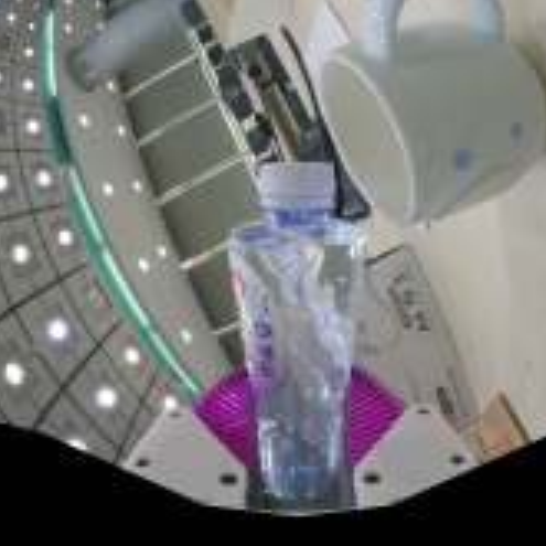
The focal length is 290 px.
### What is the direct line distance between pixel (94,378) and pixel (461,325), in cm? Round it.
Approximately 277 centimeters.

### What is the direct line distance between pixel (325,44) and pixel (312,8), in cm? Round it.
Approximately 6 centimeters.

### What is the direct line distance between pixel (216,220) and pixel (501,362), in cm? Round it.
Approximately 516 centimeters.

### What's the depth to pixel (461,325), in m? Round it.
Close to 0.30 meters.

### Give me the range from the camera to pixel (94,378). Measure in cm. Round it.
Around 212 centimeters.

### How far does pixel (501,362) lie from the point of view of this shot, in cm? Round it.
Approximately 22 centimeters.

